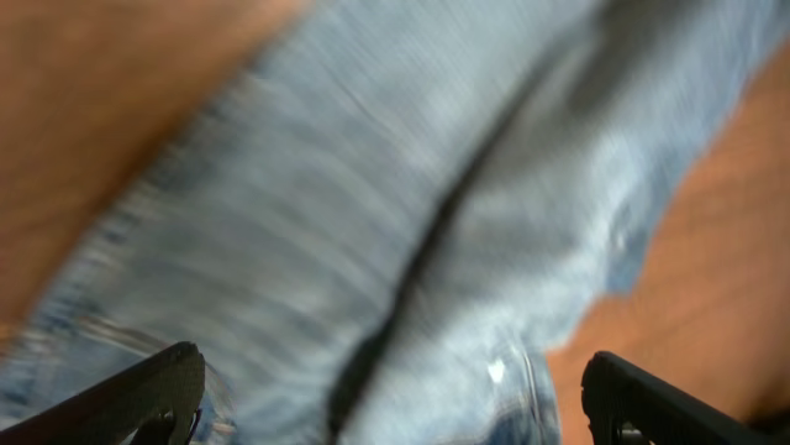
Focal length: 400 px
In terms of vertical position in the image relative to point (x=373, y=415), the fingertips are further up.
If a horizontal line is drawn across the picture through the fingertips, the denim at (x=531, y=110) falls above it.
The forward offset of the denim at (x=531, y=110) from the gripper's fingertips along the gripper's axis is 6 in.
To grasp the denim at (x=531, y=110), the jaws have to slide right.
